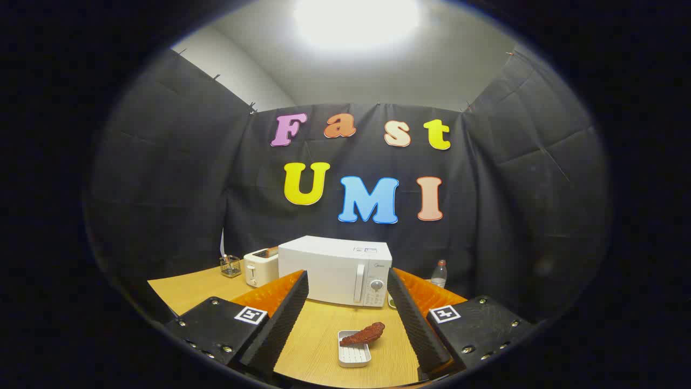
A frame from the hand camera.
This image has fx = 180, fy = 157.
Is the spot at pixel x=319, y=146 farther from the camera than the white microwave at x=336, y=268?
yep
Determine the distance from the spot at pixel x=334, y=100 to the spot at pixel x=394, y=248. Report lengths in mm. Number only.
2471
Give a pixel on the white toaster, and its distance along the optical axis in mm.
x=259, y=267, 544 millimeters
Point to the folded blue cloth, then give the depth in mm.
not in view
